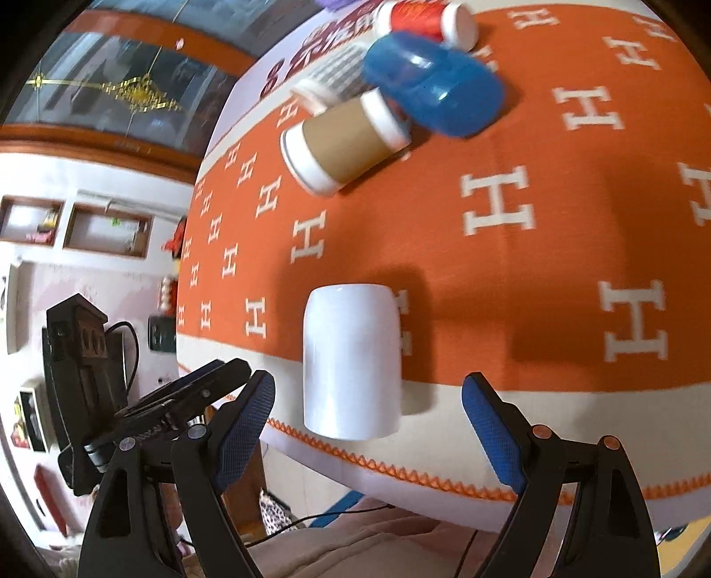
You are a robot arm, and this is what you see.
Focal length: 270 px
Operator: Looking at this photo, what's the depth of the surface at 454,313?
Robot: 7 in
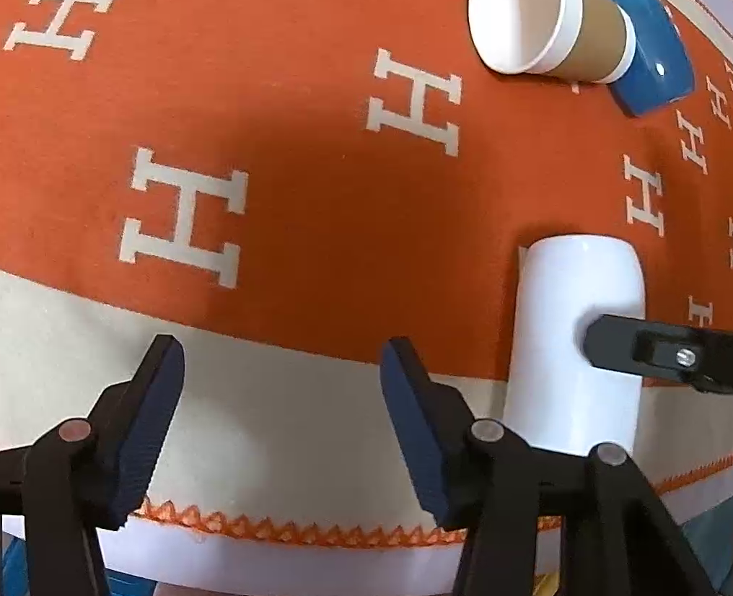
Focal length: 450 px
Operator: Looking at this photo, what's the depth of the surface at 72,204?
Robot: 6 in
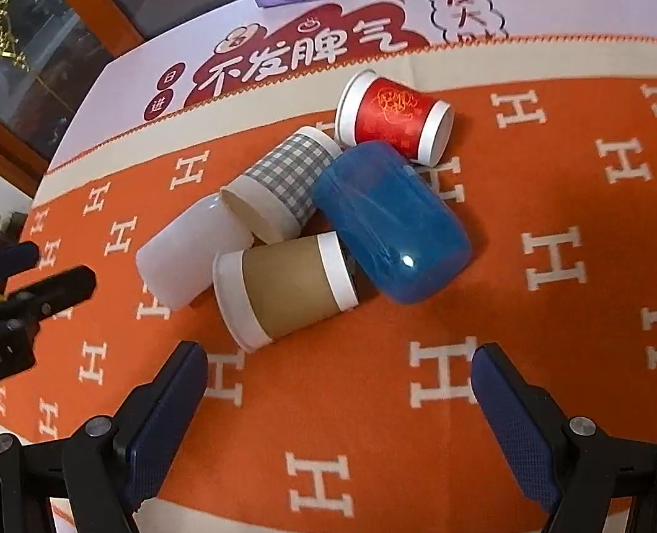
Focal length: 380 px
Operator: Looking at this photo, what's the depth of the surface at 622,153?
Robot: 10 in
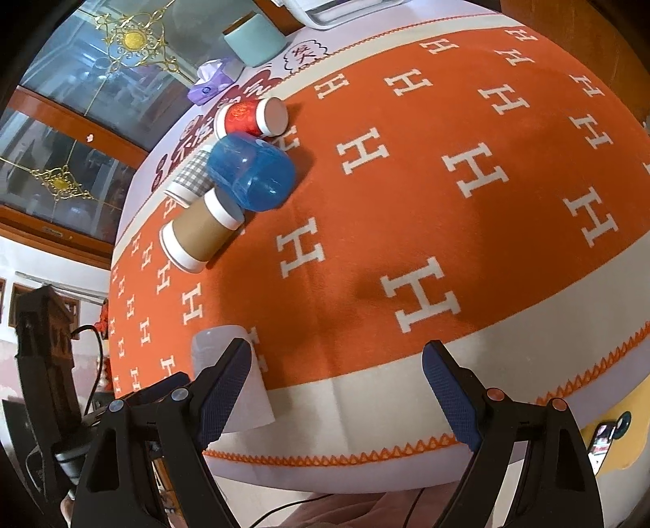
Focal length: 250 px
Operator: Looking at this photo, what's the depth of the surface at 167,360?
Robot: 12 in
